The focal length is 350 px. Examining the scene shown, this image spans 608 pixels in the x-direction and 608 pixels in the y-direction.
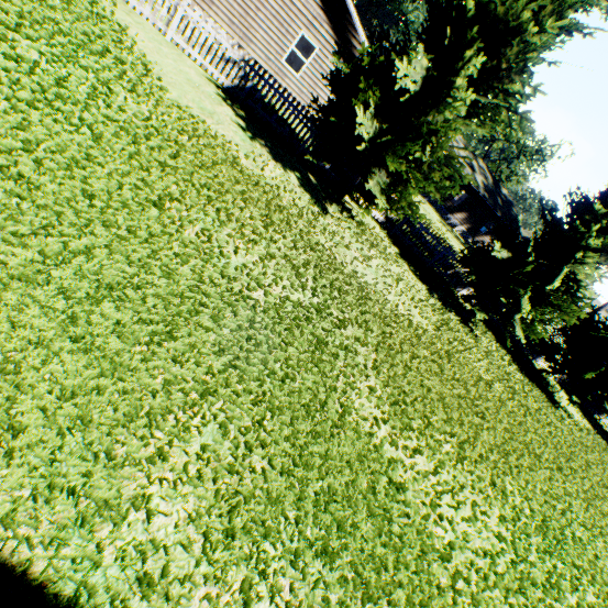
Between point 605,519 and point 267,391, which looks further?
point 605,519

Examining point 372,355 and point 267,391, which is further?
point 372,355

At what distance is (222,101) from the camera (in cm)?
1024

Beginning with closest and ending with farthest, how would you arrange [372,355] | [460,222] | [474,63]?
[372,355] < [474,63] < [460,222]

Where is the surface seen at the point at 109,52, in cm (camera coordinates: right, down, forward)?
(-389, -505, 716)

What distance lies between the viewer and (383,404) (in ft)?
19.3

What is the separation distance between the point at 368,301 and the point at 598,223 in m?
8.45

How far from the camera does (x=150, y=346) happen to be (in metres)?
3.60

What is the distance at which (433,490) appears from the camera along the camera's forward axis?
5.39m

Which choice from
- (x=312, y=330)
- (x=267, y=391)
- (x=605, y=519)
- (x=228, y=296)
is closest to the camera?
(x=267, y=391)

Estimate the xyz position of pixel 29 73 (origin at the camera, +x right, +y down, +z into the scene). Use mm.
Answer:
(-3781, -3190, 4977)

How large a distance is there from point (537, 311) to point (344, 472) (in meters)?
10.8

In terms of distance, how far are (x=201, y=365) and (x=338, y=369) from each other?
2.41m

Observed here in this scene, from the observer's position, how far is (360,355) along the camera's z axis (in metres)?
6.46

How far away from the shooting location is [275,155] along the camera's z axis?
34.4 ft

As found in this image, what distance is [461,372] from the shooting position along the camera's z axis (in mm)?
9626

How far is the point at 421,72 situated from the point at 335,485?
29.4 ft

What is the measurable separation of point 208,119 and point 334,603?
30.9 ft

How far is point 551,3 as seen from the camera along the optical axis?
6.96 m

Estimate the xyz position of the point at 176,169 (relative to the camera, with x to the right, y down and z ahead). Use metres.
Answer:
(-2.14, -2.27, 6.02)

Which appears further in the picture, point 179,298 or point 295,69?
point 295,69

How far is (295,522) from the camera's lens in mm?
3492

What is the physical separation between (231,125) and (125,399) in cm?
849
